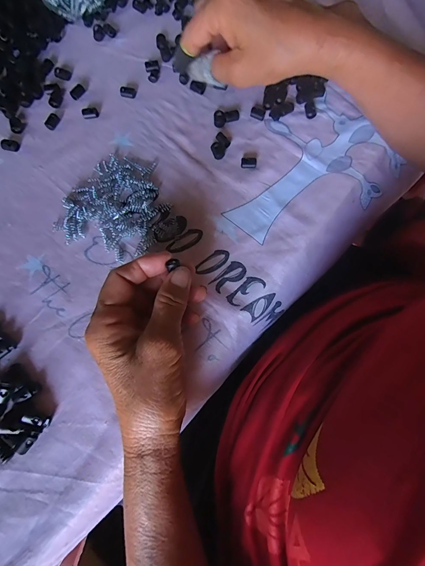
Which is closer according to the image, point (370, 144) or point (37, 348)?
point (37, 348)

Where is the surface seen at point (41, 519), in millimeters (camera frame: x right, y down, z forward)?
(-128, 176, 222)

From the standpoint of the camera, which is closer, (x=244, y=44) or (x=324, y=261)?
(x=244, y=44)

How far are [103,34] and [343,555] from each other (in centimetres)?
48.9

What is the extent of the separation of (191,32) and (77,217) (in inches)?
7.49

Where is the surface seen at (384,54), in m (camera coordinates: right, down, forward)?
(0.134, -0.177, 0.230)

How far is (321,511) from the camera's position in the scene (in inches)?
6.03

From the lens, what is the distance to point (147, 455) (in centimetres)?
18.0

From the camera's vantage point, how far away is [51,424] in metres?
0.240

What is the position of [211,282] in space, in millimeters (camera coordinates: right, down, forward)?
(-1, 0, 269)

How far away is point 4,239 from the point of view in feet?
0.919

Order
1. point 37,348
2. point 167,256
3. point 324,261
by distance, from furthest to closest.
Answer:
point 324,261 > point 37,348 > point 167,256

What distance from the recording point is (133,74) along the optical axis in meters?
0.326

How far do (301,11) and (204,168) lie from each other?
138 mm

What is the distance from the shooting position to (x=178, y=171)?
0.298 meters

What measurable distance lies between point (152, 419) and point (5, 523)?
0.518ft

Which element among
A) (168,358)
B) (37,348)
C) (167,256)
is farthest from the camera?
(37,348)

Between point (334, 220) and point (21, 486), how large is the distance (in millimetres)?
348

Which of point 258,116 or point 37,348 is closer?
point 37,348

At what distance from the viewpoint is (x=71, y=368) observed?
0.250 meters

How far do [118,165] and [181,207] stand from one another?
0.078m

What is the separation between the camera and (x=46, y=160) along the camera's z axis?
30.2 cm

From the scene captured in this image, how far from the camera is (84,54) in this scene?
0.334m
